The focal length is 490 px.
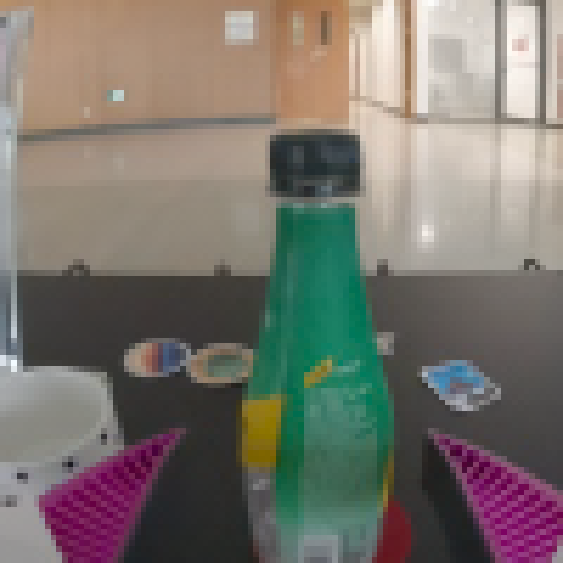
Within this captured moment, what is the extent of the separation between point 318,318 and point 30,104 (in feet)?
27.594

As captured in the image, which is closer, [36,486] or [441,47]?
[36,486]

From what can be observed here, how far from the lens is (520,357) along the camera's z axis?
411mm

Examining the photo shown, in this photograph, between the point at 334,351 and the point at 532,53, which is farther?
the point at 532,53

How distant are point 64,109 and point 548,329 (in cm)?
796.6

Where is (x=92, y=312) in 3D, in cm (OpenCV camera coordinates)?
(-20.9, 3.6, 51.7)

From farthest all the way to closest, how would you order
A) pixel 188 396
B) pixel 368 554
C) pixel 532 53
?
pixel 532 53
pixel 188 396
pixel 368 554

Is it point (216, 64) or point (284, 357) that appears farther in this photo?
point (216, 64)

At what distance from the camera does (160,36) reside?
6534 millimetres

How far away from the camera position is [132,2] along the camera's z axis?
6327 mm

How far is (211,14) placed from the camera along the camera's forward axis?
6402mm

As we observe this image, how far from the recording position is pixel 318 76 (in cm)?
676.7

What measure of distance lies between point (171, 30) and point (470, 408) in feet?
24.411

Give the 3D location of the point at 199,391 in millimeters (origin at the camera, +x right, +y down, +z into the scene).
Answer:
(-66, 89, 388)

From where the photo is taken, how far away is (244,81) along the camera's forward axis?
6766 mm

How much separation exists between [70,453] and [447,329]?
0.370 metres

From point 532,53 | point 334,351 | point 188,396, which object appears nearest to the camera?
point 334,351

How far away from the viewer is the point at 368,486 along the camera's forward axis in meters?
0.171

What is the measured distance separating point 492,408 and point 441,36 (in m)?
7.437

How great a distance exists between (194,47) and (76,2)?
2.173 metres

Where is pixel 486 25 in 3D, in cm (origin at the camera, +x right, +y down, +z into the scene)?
(308.9, -385.2, 625.3)

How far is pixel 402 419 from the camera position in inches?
13.64

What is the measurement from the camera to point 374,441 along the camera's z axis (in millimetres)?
166
